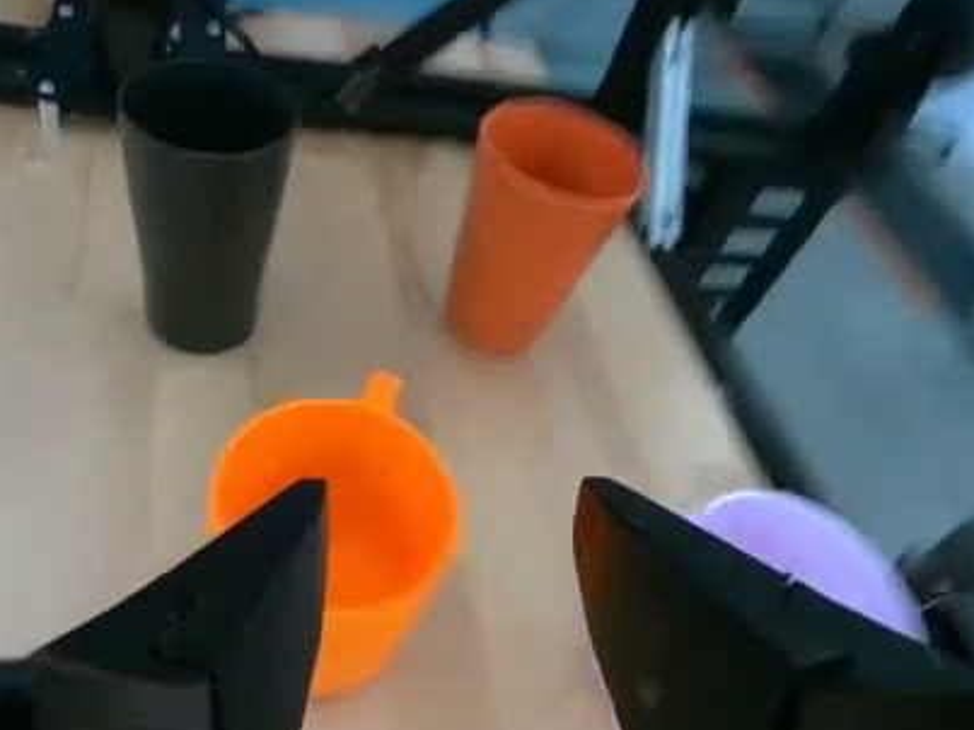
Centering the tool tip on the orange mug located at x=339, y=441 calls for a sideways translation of 0.03 metres left.
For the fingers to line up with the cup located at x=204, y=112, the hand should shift 0.10 metres left.
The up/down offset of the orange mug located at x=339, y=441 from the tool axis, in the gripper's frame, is 0.08 metres down.
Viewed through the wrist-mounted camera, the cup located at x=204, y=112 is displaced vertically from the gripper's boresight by 0.05 metres up.
